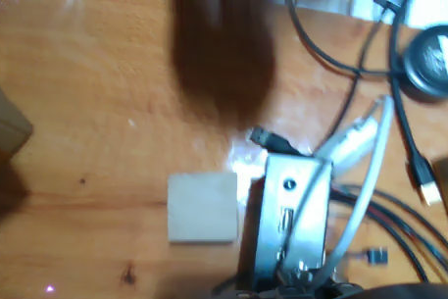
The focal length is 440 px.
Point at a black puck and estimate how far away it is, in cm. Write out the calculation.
Location: (441, 58)
Opposite edges: (442, 25), (442, 99)
Apparent span = 99 - 25 = 74 px
Physical span ~ 5.3 cm
Depth = focal length * physical span / apparent span = 440 * 5.3 / 74 = 31.5 cm
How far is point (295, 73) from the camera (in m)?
0.348
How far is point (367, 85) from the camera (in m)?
0.344
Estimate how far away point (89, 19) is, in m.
0.362
